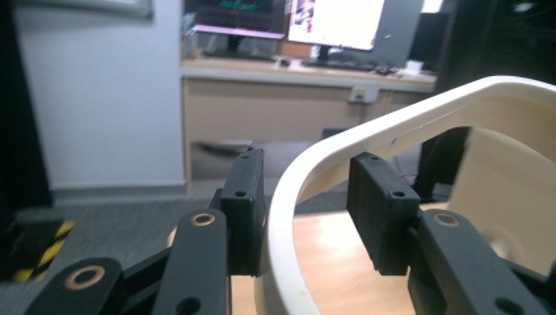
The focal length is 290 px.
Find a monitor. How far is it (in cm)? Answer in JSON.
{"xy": [331, 22], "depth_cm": 177.4}
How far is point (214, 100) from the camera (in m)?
1.458
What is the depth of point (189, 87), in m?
1.399
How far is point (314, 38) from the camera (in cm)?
180.0
